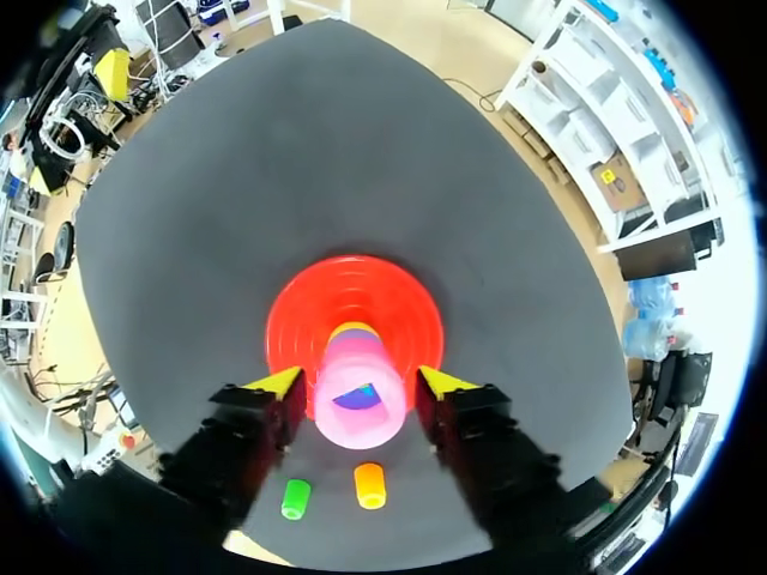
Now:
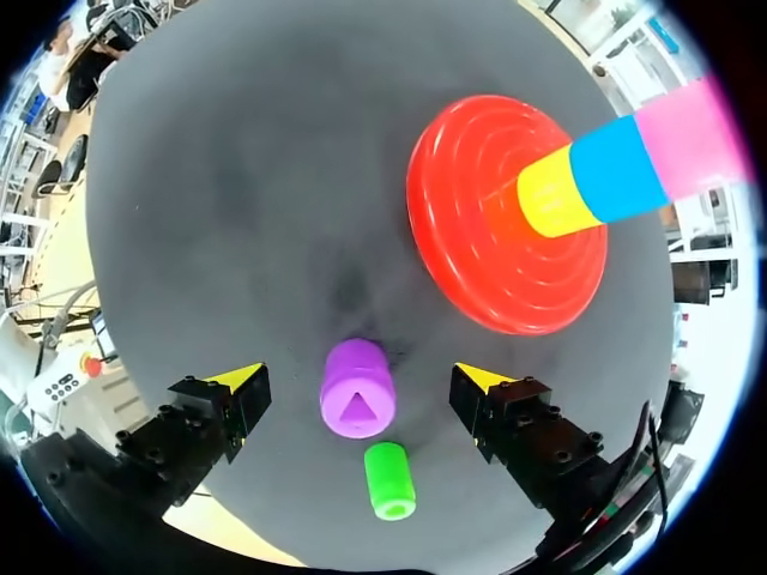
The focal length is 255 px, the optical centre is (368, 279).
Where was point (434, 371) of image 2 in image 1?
[310, 446]
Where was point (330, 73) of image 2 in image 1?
[216, 268]
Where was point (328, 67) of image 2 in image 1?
[214, 262]
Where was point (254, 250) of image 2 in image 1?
[209, 391]
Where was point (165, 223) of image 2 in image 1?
[161, 372]
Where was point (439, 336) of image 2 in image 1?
[306, 429]
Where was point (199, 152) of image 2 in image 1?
[164, 331]
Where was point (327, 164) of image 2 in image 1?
[228, 344]
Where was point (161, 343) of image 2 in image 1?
[176, 433]
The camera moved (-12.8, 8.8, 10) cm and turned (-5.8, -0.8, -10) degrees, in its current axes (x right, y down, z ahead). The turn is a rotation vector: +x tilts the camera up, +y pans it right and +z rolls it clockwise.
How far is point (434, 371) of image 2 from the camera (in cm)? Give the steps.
Same point in image 1: (310, 446)
Lens distortion: too large to triangulate
Depth ≈ 14.3 cm
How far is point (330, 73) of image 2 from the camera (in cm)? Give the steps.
Same point in image 1: (216, 268)
Lens distortion: too large to triangulate
Depth ≈ 14.0 cm
